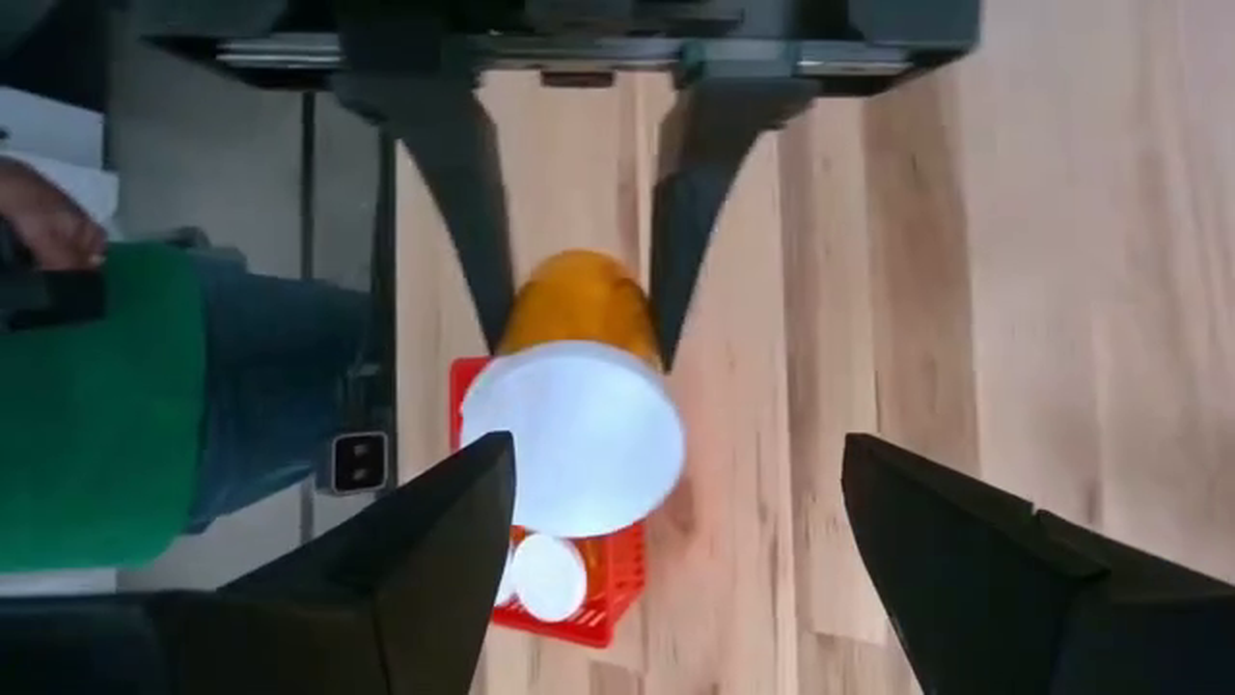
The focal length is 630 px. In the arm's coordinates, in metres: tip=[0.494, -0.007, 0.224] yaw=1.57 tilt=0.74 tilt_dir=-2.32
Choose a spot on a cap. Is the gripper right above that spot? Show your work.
Cap: at (576, 439)
Going straight down, the gripper lands at: (912, 436)
Gap right in the image ≈ -0.023 m
Gap up in the image ≈ 0.002 m
Image right, in the arm's axes = (cos(yaw), sin(yaw)) = (cos(1.57), sin(1.57)) = (0.001, 1.000)
Image up, in the arm's axes = (-sin(yaw), cos(yaw)) = (-1.000, 0.001)
Move = gap right × image right + gap up × image up = -0.023 × (0.001, 1.000) + 0.002 × (-1.000, 0.001) = (-0.002, -0.023) m
Target = tip + move = (0.494, -0.007) + (-0.002, -0.023) = (0.492, -0.030) m
Length of the move = √((-0.002)² + (-0.023)²) = 0.023 m
Lined up (within 0.02 m)? 0.023 ≥ 0.02, so no
